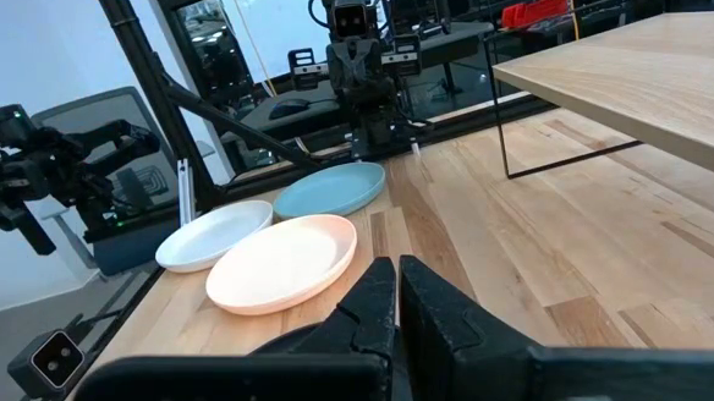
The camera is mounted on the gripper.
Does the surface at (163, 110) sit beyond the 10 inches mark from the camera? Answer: yes
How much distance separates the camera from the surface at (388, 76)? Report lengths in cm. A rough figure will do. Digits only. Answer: 61
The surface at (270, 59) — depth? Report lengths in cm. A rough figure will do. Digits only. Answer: 328
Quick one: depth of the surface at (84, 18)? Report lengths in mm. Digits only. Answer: 2505
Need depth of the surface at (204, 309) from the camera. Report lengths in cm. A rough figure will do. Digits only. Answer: 46
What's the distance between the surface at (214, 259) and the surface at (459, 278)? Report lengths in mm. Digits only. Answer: 338
